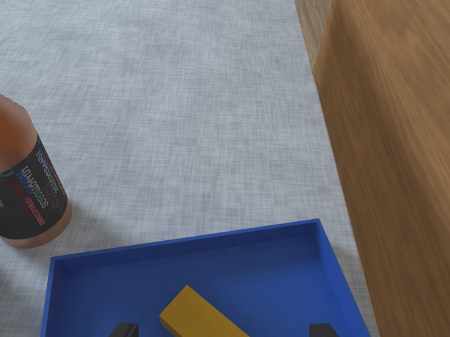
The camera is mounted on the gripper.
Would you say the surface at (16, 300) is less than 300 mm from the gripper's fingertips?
yes
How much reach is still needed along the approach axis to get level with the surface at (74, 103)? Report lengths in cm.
Estimated 28.2 cm.
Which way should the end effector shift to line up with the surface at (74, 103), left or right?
The answer is left.
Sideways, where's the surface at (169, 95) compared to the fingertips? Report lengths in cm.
Looks like 6.8 cm left.
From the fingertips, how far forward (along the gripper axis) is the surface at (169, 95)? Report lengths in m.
About 0.301 m along the axis.
